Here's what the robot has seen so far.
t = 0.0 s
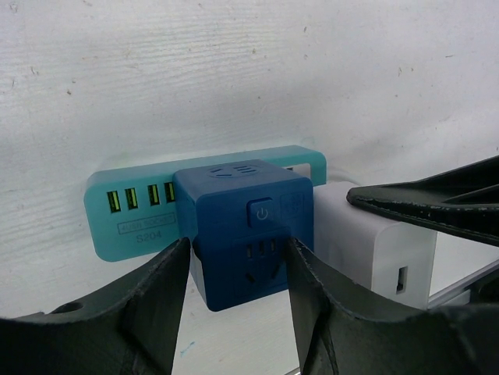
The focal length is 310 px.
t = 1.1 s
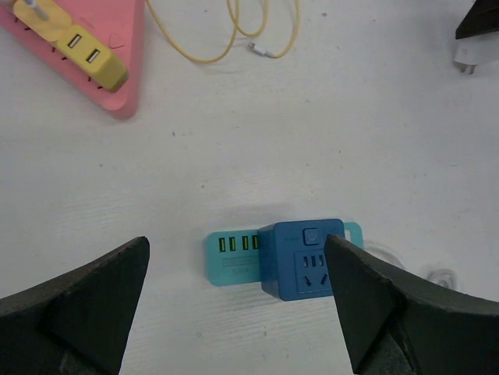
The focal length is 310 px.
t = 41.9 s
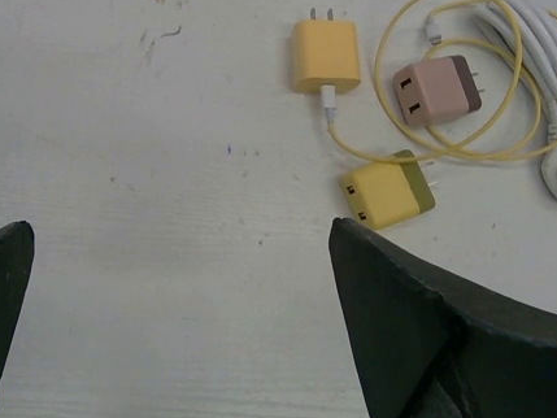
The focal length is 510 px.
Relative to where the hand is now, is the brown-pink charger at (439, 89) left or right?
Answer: right
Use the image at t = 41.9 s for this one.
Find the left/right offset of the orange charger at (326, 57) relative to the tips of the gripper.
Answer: right 3.3 inches
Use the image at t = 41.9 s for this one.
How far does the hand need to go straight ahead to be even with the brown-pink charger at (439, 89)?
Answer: roughly 6.5 inches
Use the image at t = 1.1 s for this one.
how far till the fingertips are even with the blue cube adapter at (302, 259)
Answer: roughly 1.3 inches
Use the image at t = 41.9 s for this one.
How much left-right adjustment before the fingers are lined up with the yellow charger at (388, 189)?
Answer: right 4.7 inches
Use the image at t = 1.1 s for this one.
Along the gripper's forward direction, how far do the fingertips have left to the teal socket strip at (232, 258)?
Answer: roughly 2.3 inches
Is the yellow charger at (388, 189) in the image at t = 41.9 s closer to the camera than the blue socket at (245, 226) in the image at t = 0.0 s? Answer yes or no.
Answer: no
